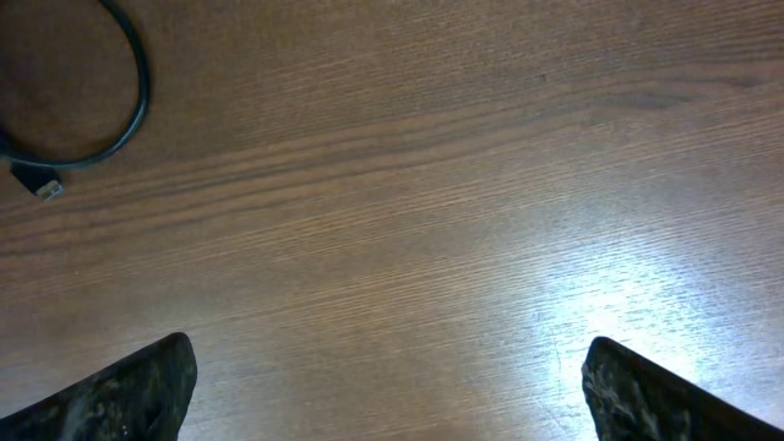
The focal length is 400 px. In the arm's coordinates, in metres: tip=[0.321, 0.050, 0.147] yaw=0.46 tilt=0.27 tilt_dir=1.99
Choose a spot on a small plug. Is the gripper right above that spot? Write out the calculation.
Small plug: at (39, 178)
Spot straight below the gripper: (387, 233)
Offset right in the picture ≈ -0.216 m
Offset up in the picture ≈ 0.035 m
Picture right, in the arm's axes = (cos(yaw), sin(yaw)) = (cos(0.46), sin(0.46)) = (0.896, 0.444)
Picture up, in the arm's axes = (-sin(yaw), cos(yaw)) = (-0.444, 0.896)
Move = offset right * picture right + offset up * picture up = -0.216 * (0.896, 0.444) + 0.035 * (-0.444, 0.896) = (-0.209, -0.065) m
New position = tip + move = (0.321, 0.050) + (-0.209, -0.065) = (0.112, -0.015) m
Length of the move = sqrt((-0.209)^2 + (-0.065)^2) = 0.219 m
Lined up (within 0.02 m)? 0.219 >= 0.02, so no
